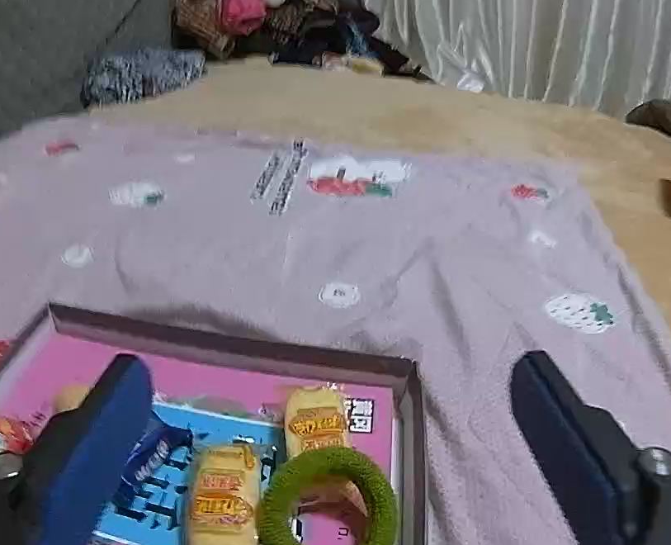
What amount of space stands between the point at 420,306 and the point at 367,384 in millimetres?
107

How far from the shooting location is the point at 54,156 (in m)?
0.687

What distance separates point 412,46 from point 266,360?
2172 millimetres

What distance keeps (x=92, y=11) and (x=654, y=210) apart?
1.333 m

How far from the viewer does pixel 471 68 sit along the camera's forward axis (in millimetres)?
2166

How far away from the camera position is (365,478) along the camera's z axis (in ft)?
0.869

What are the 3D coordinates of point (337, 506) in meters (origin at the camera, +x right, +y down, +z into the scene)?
(0.002, 0.143, 0.286)

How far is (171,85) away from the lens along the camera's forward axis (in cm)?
117.6

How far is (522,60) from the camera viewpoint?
88.32 inches

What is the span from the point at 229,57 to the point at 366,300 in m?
1.435

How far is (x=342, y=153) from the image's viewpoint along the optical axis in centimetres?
78.8

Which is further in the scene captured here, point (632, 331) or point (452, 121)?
point (452, 121)

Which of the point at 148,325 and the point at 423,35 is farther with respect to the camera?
the point at 423,35

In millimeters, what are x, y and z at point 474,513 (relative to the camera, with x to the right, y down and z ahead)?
(85, 152, 283)

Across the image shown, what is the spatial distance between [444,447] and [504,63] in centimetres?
234.8

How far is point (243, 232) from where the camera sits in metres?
0.546

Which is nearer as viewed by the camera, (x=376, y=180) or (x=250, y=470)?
(x=250, y=470)

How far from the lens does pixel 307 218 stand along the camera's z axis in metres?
0.589

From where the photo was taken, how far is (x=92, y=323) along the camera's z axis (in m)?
0.383

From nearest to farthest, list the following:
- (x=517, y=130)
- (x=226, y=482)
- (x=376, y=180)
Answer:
1. (x=226, y=482)
2. (x=376, y=180)
3. (x=517, y=130)

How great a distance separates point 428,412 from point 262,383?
124 millimetres

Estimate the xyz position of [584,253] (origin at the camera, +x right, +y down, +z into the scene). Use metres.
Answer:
(0.301, -0.017, 0.562)

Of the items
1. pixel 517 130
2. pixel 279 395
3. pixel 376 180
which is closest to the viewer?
pixel 279 395
